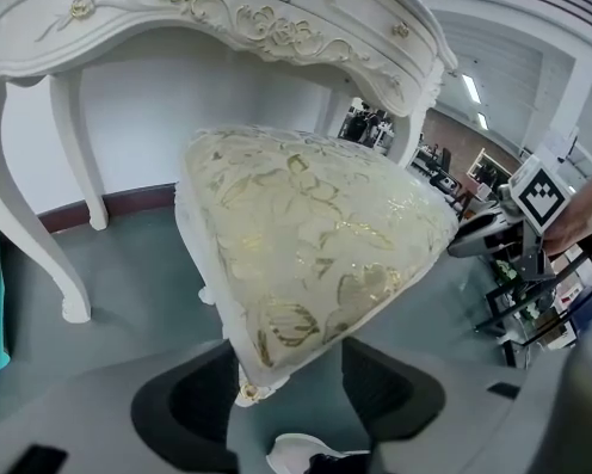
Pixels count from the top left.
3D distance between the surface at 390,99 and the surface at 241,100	0.493 m.
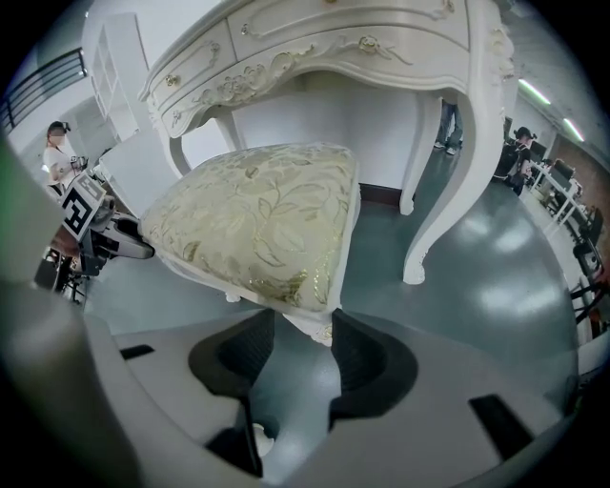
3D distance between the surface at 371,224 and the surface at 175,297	1.003 m.
